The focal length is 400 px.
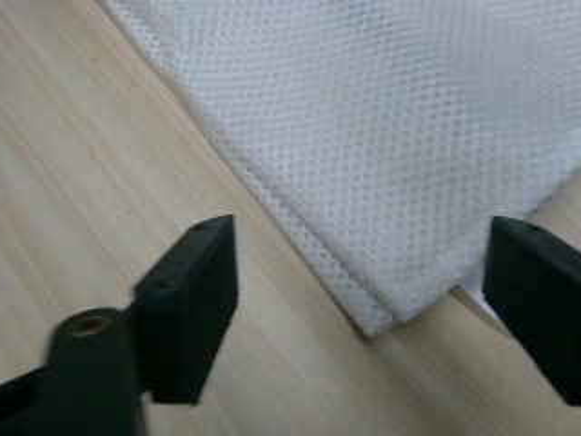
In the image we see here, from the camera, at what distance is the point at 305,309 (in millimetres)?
148

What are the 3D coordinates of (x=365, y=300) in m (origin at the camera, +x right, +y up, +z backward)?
(0.028, -0.031, -0.144)

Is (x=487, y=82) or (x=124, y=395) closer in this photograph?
(x=124, y=395)

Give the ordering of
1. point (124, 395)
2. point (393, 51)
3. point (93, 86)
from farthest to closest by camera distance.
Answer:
point (93, 86)
point (393, 51)
point (124, 395)

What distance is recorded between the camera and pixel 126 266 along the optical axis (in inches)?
6.51

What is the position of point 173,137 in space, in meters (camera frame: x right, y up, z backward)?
(-0.049, 0.034, -0.171)

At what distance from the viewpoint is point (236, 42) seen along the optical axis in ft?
0.567

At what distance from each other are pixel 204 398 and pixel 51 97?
0.148m

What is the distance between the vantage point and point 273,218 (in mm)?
157

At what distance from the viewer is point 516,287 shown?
0.081 meters

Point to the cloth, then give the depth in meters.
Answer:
(449, 117), 0.149 meters

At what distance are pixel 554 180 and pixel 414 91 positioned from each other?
0.205 ft

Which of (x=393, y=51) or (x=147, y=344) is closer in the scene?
(x=147, y=344)

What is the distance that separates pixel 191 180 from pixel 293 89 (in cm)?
5.6

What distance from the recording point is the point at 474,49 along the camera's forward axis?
0.151 m

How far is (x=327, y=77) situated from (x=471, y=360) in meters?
0.122

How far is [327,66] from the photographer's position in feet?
0.533

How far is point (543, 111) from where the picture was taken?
142 mm
